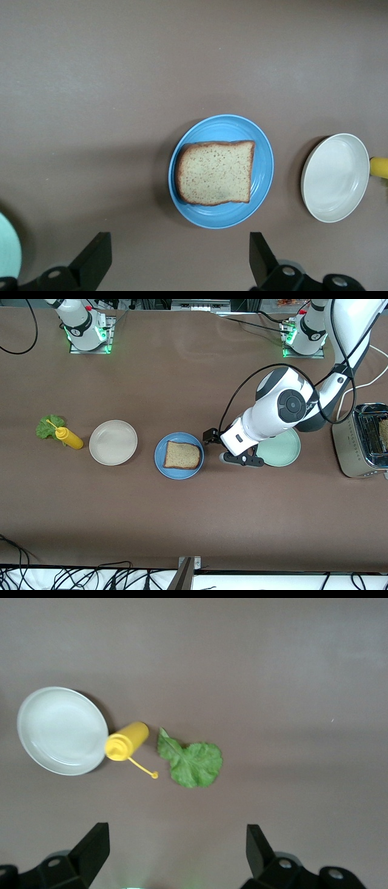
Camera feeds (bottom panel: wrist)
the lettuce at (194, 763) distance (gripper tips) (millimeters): 365
